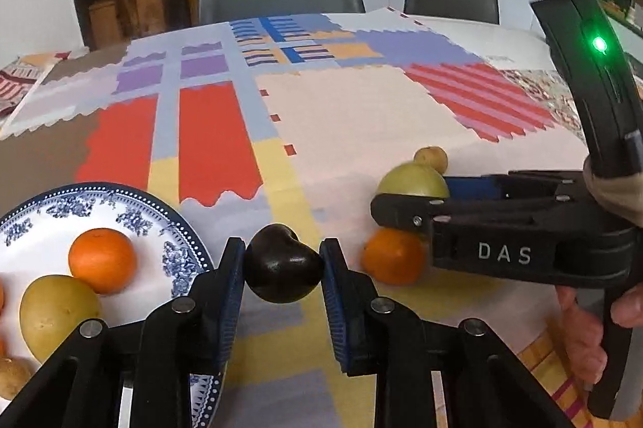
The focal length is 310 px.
What's the dark plum at x=282, y=263's width, in centimeters? Roughly is fine. Return JSON.
=> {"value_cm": 3}
Out of the dark plum at x=282, y=263 and the blue-patterned plate at x=164, y=224, which is closer in? Return JSON.
=> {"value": "dark plum"}
